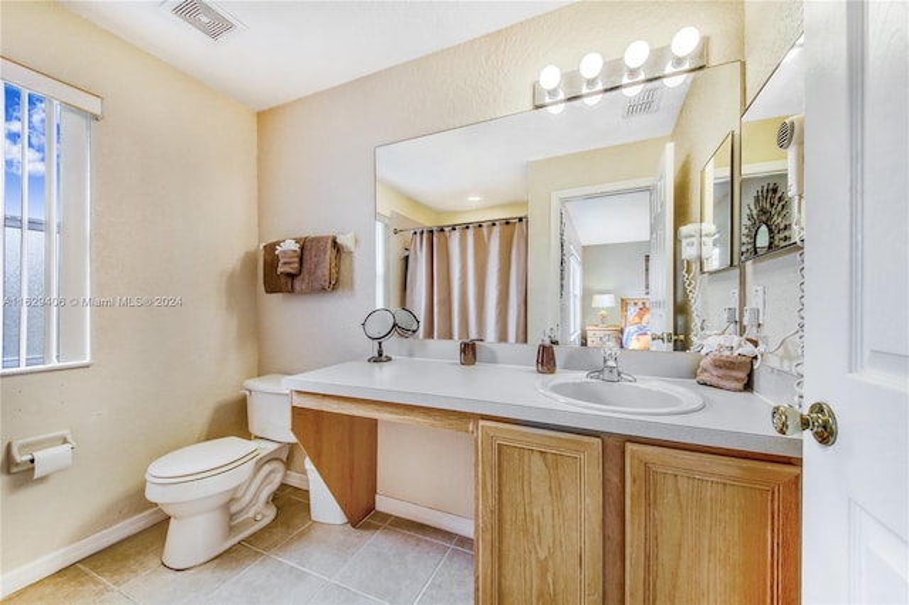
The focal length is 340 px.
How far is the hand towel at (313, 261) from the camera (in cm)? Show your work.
Edge pixels: (316, 236), (316, 293)
Real size ≈ 32.5 cm
Size in pixels = 293 - 236 = 57 px
Distance from the camera = focal length * real size / size in pixels = 340 * 32.5 / 57 = 193.9 cm
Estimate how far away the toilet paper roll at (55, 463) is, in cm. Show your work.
Edge pixels: (32, 465), (72, 455)
Real size ≈ 16.7 cm
Size in pixels = sqrt((72 - 32)^2 + (465 - 455)^2) = 41 px
Distance from the camera = focal length * real size / size in pixels = 340 * 16.7 / 41 = 138.5 cm
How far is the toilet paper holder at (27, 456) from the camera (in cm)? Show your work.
Edge pixels: (7, 457), (74, 443)
Real size ≈ 27.3 cm
Size in pixels = sqrt((74 - 7)^2 + (457 - 443)^2) = 68 px
Distance from the camera = focal length * real size / size in pixels = 340 * 27.3 / 68 = 136.5 cm
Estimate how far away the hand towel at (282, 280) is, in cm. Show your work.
Edge pixels: (280, 240), (280, 293)
Real size ≈ 32.4 cm
Size in pixels = 293 - 240 = 53 px
Distance from the camera = focal length * real size / size in pixels = 340 * 32.4 / 53 = 207.8 cm
